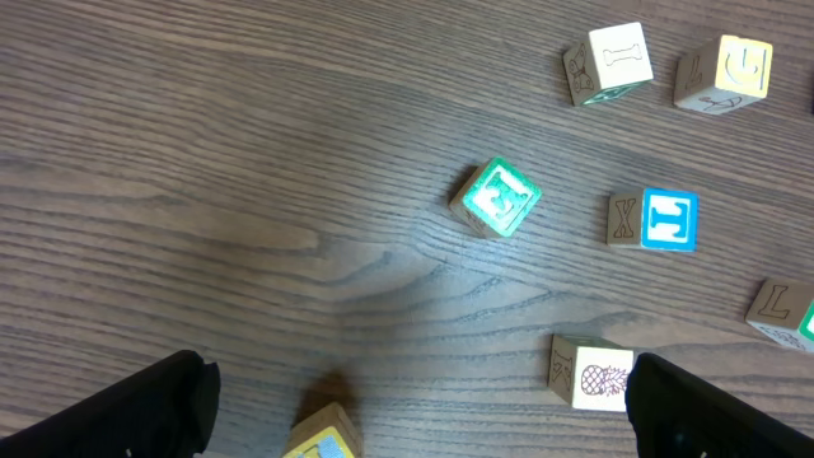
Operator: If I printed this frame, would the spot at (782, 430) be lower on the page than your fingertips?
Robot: yes
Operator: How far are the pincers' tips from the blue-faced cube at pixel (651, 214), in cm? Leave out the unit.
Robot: 17.5
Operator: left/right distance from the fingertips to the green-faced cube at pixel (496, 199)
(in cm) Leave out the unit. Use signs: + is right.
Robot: 4.3
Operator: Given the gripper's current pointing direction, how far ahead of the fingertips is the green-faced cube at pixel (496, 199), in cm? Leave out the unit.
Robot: 11.7
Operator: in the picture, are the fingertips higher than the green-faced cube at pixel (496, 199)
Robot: no
